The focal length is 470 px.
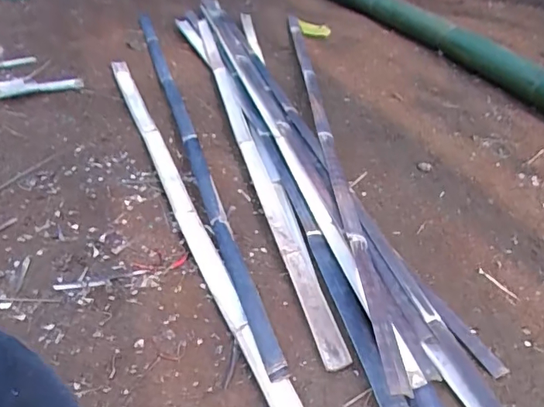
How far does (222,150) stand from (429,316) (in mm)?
849

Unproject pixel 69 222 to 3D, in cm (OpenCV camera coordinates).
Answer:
(-51.9, 4.9, 120.3)

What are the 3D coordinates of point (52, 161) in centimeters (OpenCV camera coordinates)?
(-65.8, -12.6, 140.8)

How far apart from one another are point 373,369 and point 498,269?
1.486 ft

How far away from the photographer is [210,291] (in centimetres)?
101.7

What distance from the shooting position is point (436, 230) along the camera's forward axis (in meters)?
1.21

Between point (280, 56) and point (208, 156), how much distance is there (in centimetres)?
79.6

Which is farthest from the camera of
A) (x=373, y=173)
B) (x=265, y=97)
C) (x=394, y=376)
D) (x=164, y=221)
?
(x=265, y=97)

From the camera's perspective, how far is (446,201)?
128.5cm

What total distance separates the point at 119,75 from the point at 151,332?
1.24 metres

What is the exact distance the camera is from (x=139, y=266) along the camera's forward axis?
1106 millimetres

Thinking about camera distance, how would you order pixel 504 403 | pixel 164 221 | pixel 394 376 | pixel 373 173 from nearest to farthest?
pixel 394 376 < pixel 504 403 < pixel 164 221 < pixel 373 173

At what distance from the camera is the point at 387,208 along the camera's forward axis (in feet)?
4.17

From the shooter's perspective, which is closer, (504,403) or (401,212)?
(504,403)

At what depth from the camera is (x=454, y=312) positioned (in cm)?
100.4

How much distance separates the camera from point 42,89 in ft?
5.81

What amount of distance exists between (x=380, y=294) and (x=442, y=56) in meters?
1.28

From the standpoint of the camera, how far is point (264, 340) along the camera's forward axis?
0.91m

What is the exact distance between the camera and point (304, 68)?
1.95 m

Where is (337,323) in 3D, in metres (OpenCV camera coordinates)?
(0.133, 0.243, 0.953)

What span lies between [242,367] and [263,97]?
1101 mm
